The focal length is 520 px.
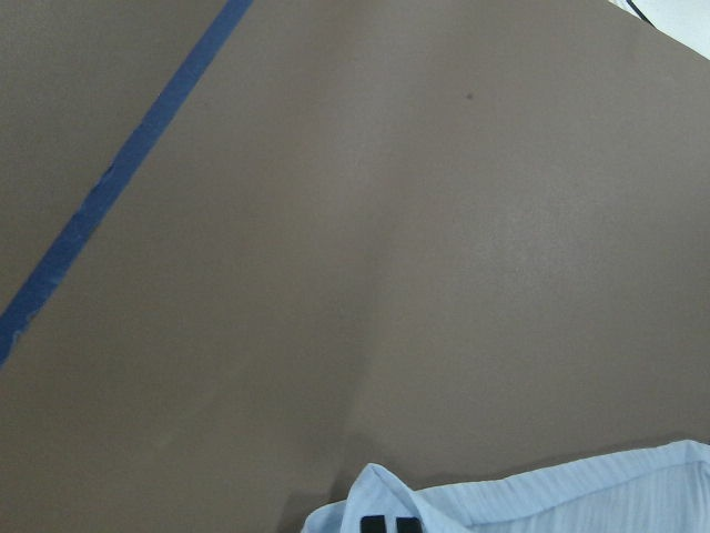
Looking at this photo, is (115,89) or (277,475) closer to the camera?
(277,475)

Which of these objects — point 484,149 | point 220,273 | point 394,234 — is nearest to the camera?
point 220,273

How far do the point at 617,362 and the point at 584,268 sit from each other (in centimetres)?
4.6

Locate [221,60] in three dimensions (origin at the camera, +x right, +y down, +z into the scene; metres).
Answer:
(-0.061, -0.095, 0.233)

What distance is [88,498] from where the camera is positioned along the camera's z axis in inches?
6.74

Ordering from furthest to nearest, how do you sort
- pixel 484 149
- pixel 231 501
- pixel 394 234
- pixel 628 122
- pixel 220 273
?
pixel 628 122 → pixel 484 149 → pixel 394 234 → pixel 220 273 → pixel 231 501

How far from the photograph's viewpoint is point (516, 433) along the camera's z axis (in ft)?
0.706

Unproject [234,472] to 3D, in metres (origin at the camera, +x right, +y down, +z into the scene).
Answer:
(-0.043, 0.073, 0.185)

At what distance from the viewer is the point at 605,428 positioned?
22.6 cm

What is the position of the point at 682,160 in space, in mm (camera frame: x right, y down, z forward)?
(182, -61, 287)

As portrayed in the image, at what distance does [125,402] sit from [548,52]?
27.2 cm

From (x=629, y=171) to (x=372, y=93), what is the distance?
0.144 metres

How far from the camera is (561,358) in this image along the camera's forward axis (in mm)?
231

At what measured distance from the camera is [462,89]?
26.3 centimetres

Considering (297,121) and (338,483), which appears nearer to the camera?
(338,483)

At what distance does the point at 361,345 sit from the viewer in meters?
0.210

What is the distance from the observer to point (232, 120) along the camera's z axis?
0.226 metres

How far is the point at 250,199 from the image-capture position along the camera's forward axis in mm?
217

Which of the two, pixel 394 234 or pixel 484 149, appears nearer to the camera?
pixel 394 234

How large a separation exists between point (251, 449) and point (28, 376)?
0.081 metres

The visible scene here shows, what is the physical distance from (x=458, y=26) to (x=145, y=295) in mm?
210

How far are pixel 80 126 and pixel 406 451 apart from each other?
0.604ft

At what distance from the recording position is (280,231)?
0.708ft
